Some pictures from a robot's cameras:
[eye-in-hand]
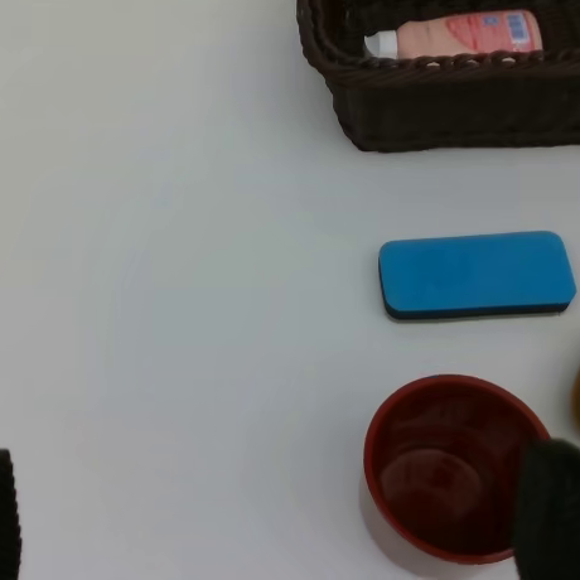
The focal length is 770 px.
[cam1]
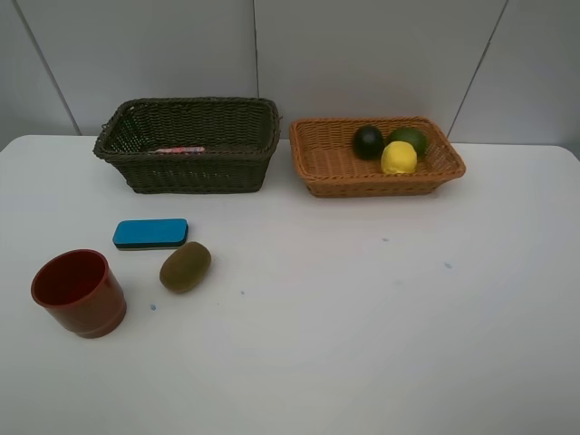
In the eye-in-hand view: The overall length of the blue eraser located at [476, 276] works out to 4in.
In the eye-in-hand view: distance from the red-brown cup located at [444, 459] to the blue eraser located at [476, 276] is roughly 4in
